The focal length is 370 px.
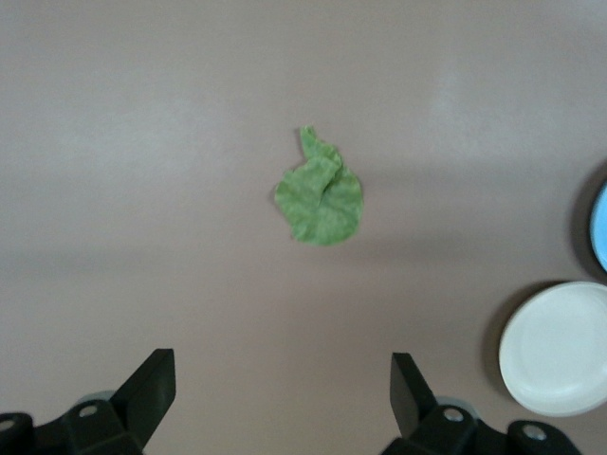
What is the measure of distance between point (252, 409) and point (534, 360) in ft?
1.336

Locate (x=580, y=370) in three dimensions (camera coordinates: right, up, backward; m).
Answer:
(0.396, -0.200, -0.526)

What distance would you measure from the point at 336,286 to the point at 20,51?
46.4 centimetres

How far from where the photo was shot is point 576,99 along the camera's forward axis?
46.0 centimetres

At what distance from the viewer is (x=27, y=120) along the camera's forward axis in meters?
0.429

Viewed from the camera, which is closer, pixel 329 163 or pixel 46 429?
pixel 46 429

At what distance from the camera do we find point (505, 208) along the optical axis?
18.99 inches

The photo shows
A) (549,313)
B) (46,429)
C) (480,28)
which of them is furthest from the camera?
(549,313)

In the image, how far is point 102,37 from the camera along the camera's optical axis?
0.416 meters

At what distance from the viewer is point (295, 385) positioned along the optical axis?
0.514 m

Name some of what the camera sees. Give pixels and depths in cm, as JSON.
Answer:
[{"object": "beige-pink plate", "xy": [560, 346], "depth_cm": 51.9}]

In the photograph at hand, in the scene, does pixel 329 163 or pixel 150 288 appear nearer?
pixel 329 163

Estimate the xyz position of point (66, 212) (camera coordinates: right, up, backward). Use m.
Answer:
(-0.297, 0.023, -0.451)

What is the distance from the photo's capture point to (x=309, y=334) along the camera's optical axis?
19.73 inches

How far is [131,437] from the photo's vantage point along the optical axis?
0.087 m

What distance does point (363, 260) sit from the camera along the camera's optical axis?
1.592 ft

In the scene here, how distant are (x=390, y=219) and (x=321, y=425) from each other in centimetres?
31.3

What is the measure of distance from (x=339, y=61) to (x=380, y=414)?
0.484 m
